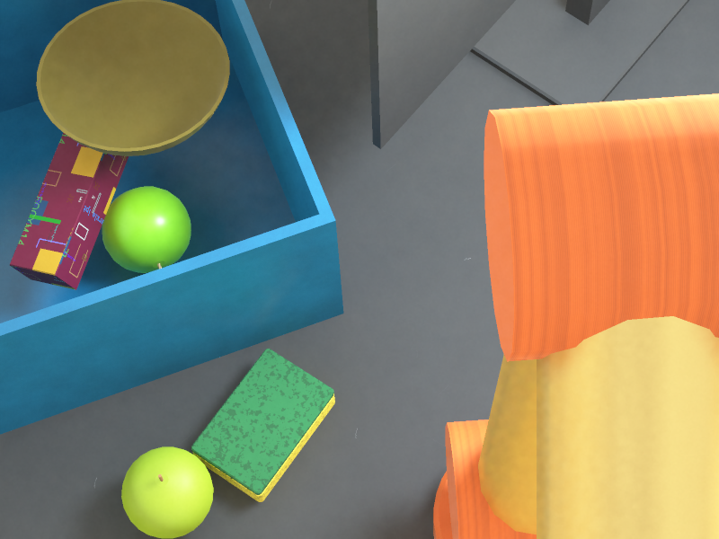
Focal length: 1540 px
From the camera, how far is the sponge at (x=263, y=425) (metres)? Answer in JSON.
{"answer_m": 1.21}
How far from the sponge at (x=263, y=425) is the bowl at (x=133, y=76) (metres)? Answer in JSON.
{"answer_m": 0.30}
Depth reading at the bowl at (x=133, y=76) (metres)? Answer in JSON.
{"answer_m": 1.25}
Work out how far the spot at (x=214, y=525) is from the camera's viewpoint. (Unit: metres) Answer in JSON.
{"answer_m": 1.21}
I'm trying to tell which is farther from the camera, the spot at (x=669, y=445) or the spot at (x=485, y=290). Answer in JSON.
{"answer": "spot at (x=485, y=290)"}
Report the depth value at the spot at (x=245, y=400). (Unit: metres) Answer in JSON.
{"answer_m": 1.22}
